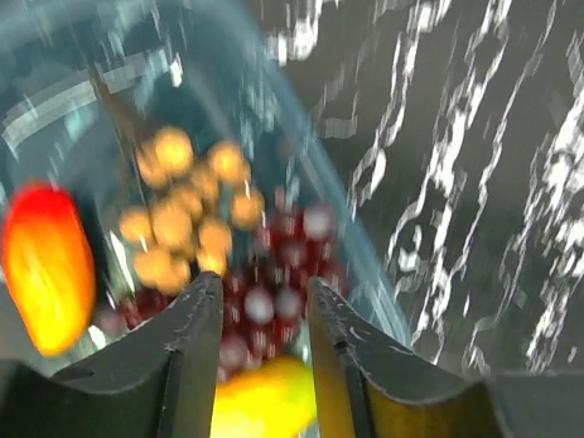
* **depth to the point at (259, 284):** 13 in
* **closer to viewer the point at (560, 226) vs the point at (261, 414):** the point at (261, 414)
* **range to the point at (266, 396):** 13 in
* **deeper of the point at (15, 59) and the point at (289, 22):** the point at (289, 22)
